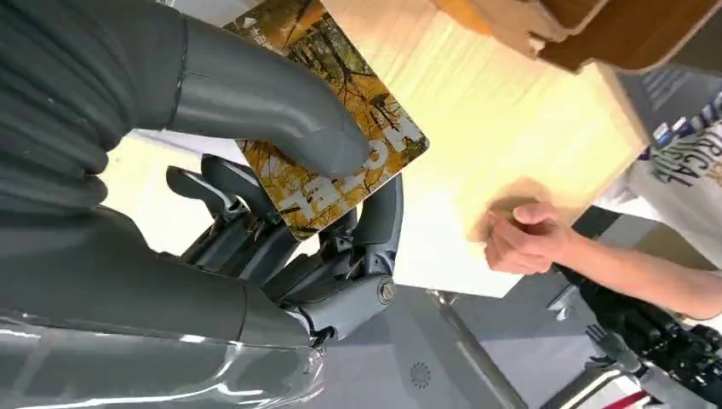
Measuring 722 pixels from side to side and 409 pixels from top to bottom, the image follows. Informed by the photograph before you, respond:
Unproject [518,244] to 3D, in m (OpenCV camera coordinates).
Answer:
(0.175, 0.041, 0.409)

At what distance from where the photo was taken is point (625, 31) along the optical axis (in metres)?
0.150

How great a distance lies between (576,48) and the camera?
6.36 inches

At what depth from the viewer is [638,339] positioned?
162.3cm

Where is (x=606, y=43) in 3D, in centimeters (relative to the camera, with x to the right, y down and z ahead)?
(10.3, -6.9, 15.4)

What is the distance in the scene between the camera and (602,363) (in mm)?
1606

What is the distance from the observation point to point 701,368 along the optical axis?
1492mm

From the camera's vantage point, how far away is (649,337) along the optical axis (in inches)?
62.77

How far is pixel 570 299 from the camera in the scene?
3234mm

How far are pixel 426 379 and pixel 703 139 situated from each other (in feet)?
3.577

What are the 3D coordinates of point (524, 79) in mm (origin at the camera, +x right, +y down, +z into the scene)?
(142, -111, 319)

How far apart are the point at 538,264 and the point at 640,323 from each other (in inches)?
65.75

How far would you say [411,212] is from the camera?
0.366 meters

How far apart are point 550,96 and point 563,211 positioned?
216 millimetres

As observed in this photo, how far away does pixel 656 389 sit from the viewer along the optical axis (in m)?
1.422

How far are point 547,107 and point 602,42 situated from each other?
21.5cm
